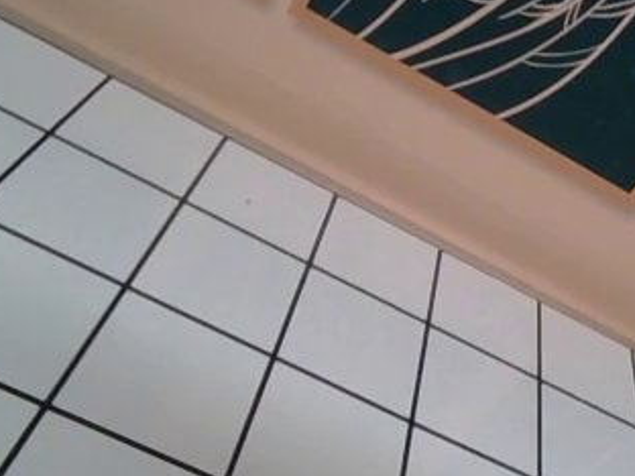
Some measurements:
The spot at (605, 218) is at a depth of 26.4in.
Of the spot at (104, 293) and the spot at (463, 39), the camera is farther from the spot at (463, 39).
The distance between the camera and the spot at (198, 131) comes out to 25.8in.
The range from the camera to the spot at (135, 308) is 19.5in.
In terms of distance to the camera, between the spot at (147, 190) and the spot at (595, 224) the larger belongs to the spot at (595, 224).
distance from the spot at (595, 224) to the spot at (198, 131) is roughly 13.4in
